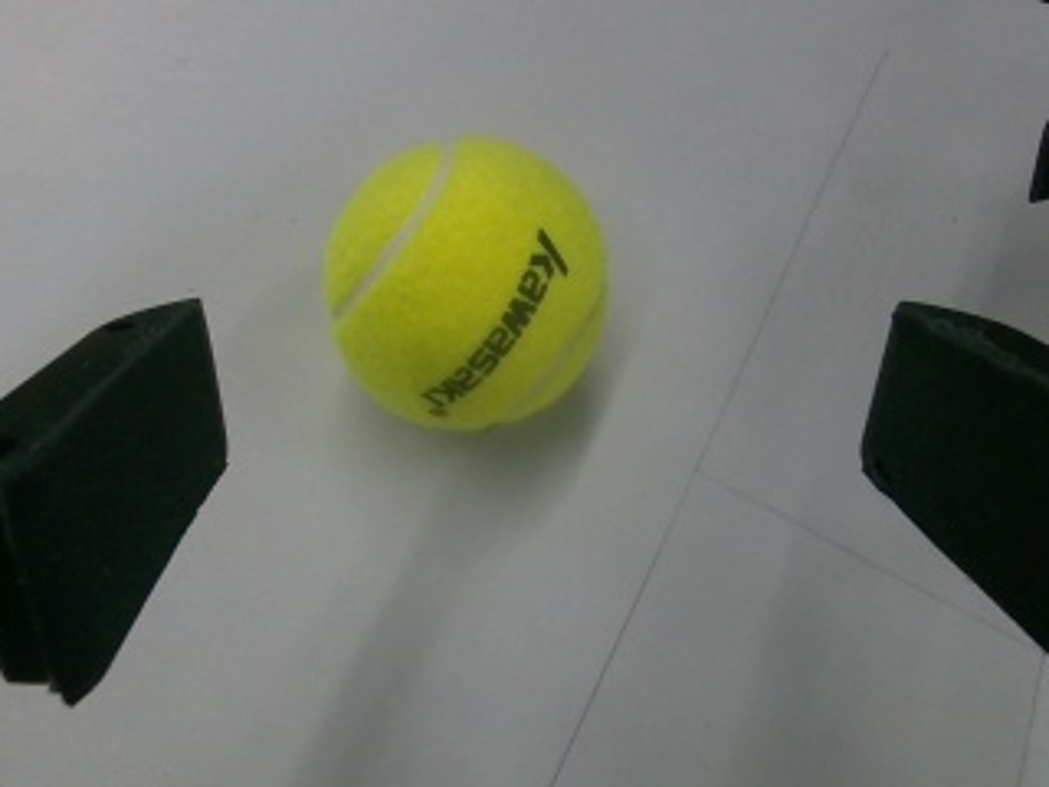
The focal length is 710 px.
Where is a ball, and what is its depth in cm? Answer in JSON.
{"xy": [467, 283], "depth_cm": 13.7}
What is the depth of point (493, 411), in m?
0.154
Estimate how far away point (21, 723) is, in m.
0.153
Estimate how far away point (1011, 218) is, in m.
0.232
